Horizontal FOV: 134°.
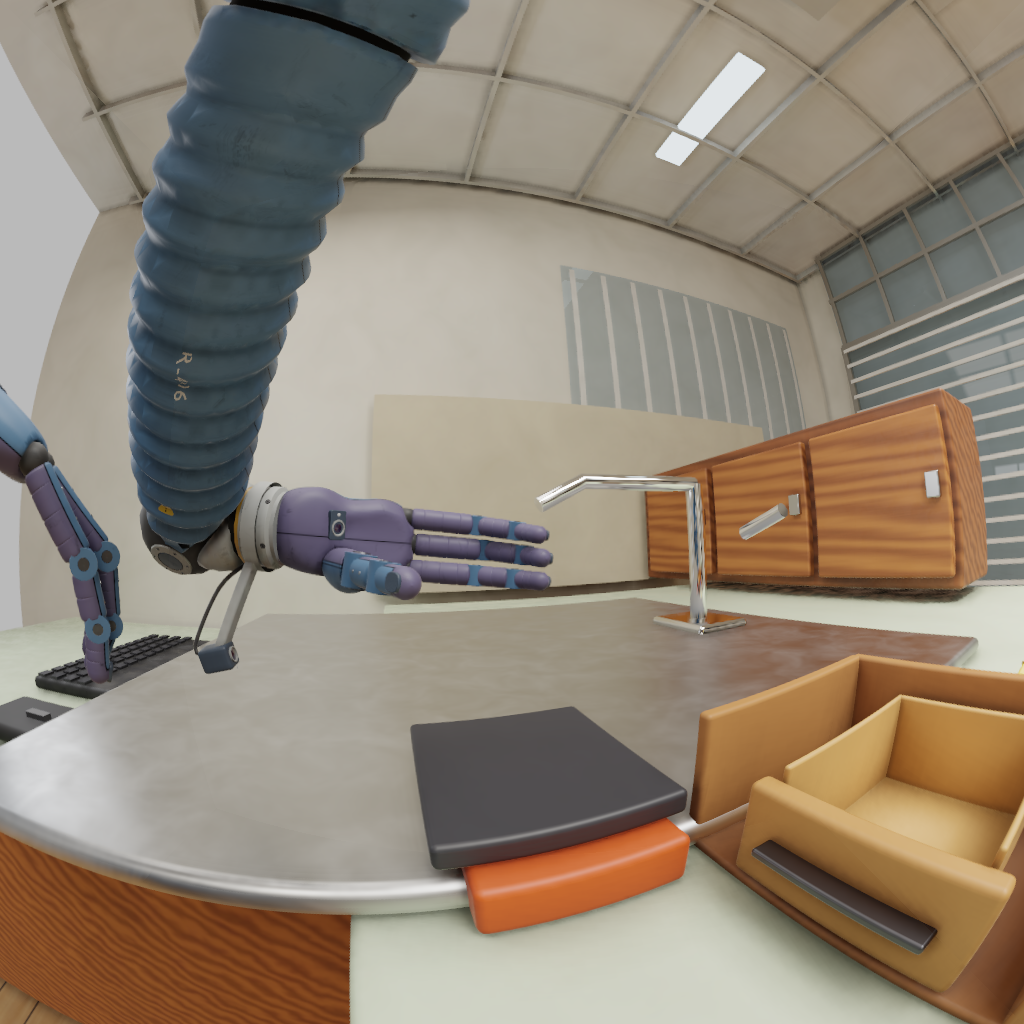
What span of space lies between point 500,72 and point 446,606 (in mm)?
2213

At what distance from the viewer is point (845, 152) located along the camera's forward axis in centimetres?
131.7

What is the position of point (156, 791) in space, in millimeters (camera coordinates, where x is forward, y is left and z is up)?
(176, 232, -182)

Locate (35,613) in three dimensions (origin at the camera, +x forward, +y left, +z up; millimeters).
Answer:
(1194, 2361, -503)

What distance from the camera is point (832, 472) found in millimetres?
956

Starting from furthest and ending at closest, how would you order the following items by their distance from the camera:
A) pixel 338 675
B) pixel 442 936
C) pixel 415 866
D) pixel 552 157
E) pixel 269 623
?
pixel 552 157
pixel 269 623
pixel 338 675
pixel 415 866
pixel 442 936

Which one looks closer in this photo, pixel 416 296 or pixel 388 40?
pixel 388 40

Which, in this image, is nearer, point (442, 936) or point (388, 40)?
point (388, 40)

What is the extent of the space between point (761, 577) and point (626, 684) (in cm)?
104.0

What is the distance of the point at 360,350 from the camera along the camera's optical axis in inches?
69.84

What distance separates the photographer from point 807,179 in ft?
5.342

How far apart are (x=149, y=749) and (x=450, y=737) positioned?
0.824 ft

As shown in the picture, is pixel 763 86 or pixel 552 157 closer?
pixel 763 86

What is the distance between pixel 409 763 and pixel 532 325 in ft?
6.720

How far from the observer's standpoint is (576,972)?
10.6cm

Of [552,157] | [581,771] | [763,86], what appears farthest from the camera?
[552,157]

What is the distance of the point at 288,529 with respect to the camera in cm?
26.8

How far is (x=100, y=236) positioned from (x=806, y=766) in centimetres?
333.9

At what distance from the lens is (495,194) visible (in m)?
2.036

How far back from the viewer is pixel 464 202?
6.495 feet

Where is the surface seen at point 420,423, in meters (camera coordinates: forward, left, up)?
(1.729, 0.371, 0.359)

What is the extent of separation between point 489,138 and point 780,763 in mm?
2537

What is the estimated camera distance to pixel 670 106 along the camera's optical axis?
53.79 inches
